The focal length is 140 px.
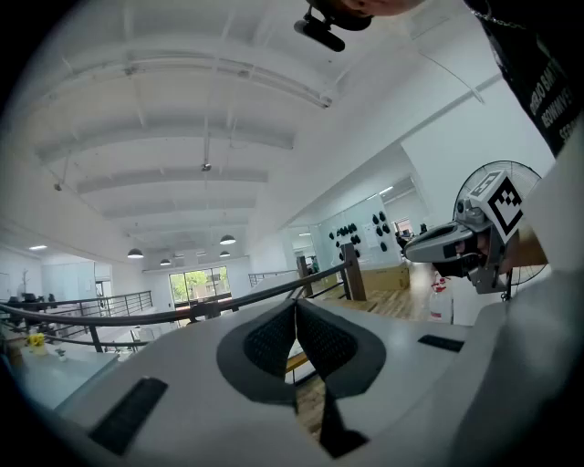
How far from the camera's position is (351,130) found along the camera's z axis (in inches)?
60.11

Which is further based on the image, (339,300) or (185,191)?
(185,191)

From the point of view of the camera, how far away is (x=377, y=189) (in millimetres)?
3132

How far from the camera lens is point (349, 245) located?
1951 millimetres

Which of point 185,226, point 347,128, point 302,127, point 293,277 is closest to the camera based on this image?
point 347,128

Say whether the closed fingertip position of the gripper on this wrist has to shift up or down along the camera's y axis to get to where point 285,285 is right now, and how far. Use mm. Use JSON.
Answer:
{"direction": "down", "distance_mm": 463}

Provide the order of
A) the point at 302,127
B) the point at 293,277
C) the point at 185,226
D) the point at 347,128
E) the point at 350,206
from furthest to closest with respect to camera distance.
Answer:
1. the point at 185,226
2. the point at 350,206
3. the point at 293,277
4. the point at 302,127
5. the point at 347,128

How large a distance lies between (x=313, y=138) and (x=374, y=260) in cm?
328.6

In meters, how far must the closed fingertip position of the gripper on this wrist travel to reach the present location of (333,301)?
1.364

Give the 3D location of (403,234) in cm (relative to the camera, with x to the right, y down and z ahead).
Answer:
(521.7, 9.2, 555.1)

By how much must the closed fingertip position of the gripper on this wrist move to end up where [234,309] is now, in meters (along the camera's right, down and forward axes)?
(-0.503, 0.594, 0.915)

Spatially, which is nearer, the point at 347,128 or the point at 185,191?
the point at 347,128

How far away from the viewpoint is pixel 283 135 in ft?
8.195

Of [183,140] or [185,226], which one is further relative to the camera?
[185,226]

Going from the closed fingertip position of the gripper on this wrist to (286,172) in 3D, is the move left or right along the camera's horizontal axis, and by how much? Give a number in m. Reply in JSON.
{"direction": "left", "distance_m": 0.161}

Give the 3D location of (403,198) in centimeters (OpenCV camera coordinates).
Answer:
(515.8, -162.7, 538.6)

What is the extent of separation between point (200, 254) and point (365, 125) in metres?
6.881

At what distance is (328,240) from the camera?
15.497ft

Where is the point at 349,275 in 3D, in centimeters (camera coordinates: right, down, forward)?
(78.5, 60.0, 184.3)

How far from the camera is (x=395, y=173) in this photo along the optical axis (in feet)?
7.925

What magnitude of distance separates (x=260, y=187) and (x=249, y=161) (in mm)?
1166

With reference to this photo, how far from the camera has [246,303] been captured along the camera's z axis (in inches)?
42.59

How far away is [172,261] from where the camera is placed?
4.896 metres

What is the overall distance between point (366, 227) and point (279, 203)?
241.7 cm

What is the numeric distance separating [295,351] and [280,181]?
324.1 centimetres

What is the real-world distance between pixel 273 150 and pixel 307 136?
0.978 meters

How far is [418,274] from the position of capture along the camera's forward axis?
2.772 metres
